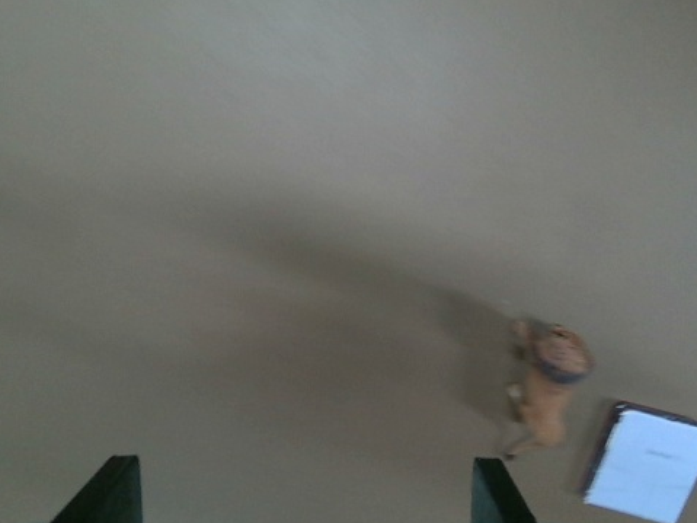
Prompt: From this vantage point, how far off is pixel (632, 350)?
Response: About 42.9 centimeters.

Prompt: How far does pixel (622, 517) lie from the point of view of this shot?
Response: About 46.4 centimeters.

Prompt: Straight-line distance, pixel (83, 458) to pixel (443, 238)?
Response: About 32.8 centimeters.

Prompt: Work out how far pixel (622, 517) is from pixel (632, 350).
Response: About 14.8 centimeters.

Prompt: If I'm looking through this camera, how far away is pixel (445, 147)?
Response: About 39.0 centimeters.

